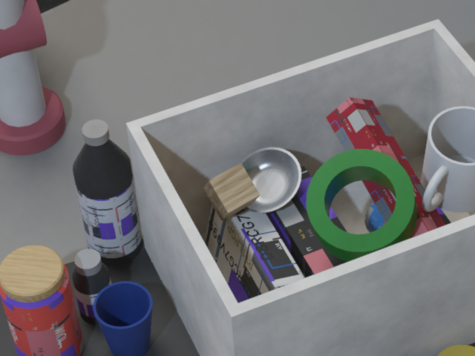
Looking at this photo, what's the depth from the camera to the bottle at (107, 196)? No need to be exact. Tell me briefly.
Close to 5 feet.
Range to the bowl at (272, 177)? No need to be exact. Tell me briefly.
About 5 feet from the camera.
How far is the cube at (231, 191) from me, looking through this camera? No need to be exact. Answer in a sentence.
The depth is 5 feet.
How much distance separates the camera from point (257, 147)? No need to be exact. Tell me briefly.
Roughly 5 feet.
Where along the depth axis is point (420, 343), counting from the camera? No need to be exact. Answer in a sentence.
It's about 5 feet away.
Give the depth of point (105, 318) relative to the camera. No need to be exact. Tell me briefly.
Maybe 5 feet.
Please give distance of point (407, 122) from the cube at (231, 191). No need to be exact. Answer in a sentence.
The distance is about 1 foot.
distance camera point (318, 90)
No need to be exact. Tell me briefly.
Close to 5 feet.
